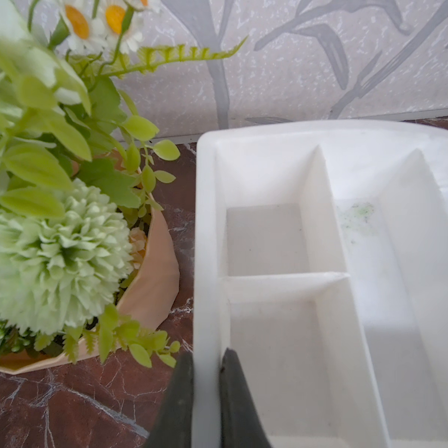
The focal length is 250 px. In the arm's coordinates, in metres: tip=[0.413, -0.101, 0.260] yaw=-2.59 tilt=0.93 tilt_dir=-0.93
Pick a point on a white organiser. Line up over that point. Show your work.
White organiser: at (383, 274)
Spot straight below the gripper: (209, 364)
Gap right in the image ≈ 0.098 m
Gap up in the image ≈ 0.043 m
Image right, in the arm's axes = (cos(yaw), sin(yaw)) = (cos(-2.59), sin(-2.59)) = (-0.852, -0.524)
Image up, in the arm's axes = (-sin(yaw), cos(yaw)) = (0.524, -0.852)
Move = gap right * image right + gap up * image up = 0.098 * (-0.852, -0.524) + 0.043 * (0.524, -0.852) = (-0.061, -0.088) m
New position = tip + move = (0.413, -0.101) + (-0.061, -0.088) = (0.352, -0.189) m
Length of the move = sqrt((-0.061)^2 + (-0.088)^2) = 0.107 m
Already lined up (within 0.02 m)? 0.107 >= 0.02, so no
